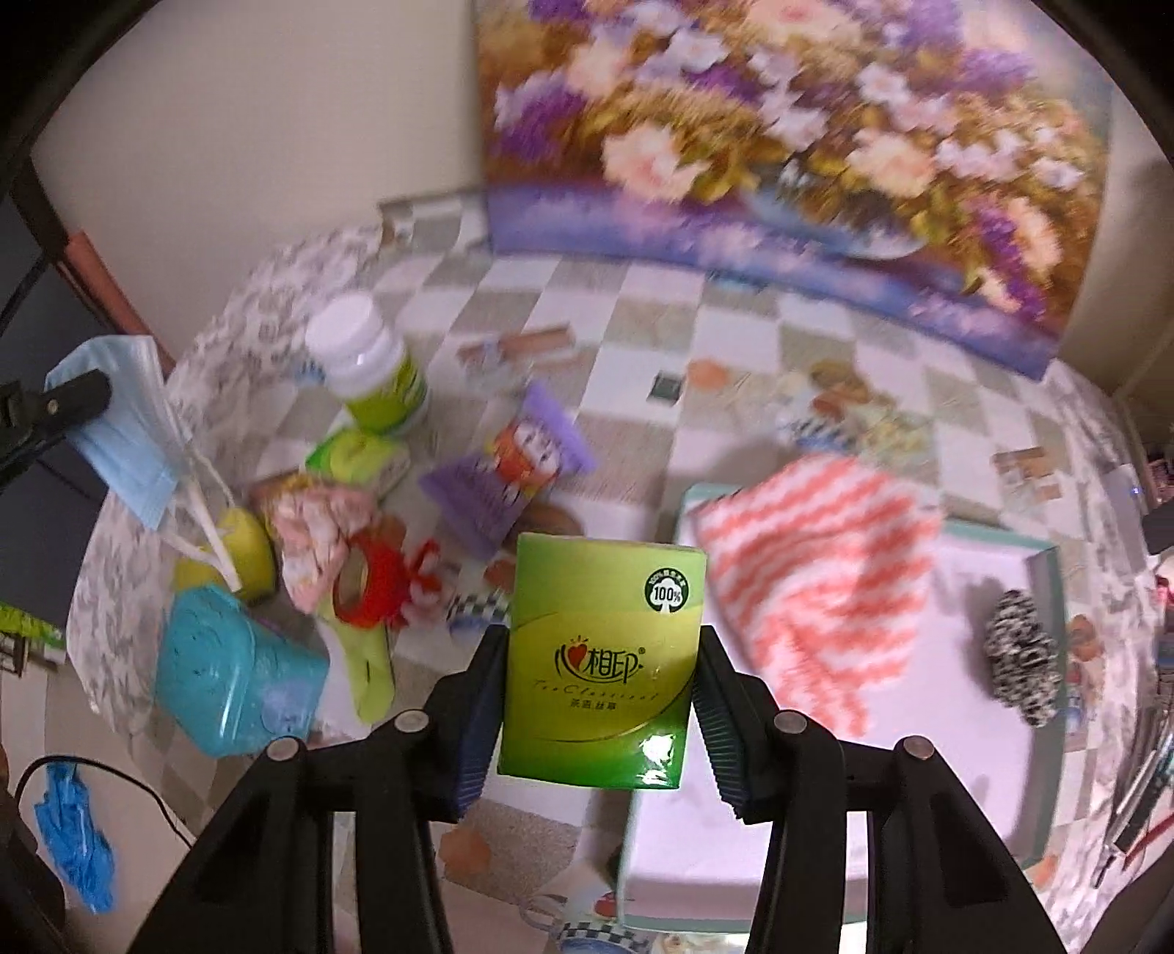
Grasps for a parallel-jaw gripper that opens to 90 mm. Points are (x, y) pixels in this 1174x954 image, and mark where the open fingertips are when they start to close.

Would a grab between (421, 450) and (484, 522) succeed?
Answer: No

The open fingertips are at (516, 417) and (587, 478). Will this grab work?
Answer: Yes

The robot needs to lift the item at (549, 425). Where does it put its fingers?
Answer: [[473, 447], [564, 528]]

